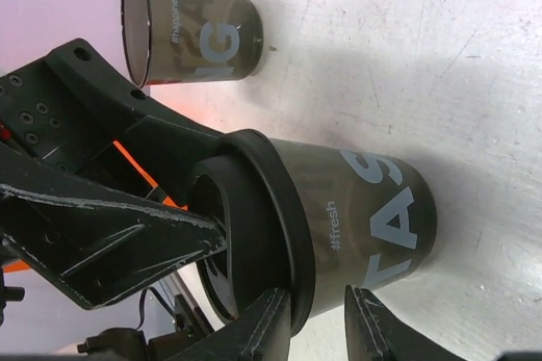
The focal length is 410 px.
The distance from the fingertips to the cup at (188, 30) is 22.0 cm.
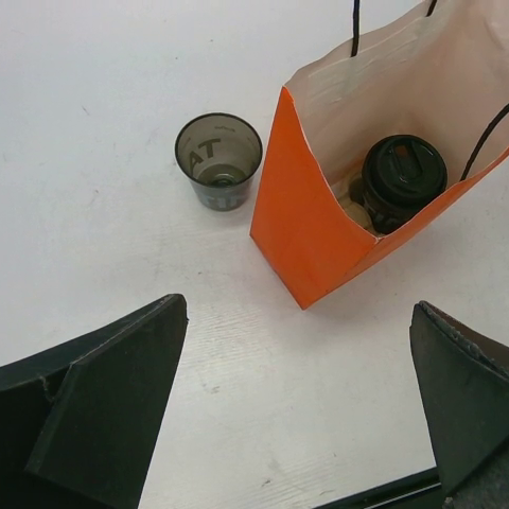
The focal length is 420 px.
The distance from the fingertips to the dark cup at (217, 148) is 36.6 cm.
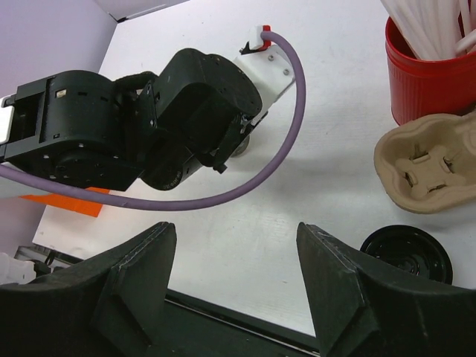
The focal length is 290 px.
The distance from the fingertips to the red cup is 27.5 cm.
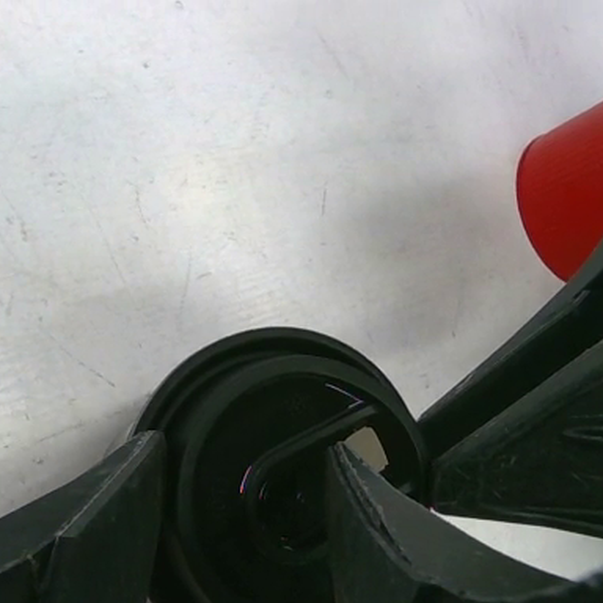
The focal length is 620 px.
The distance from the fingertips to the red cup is 30.3 cm.
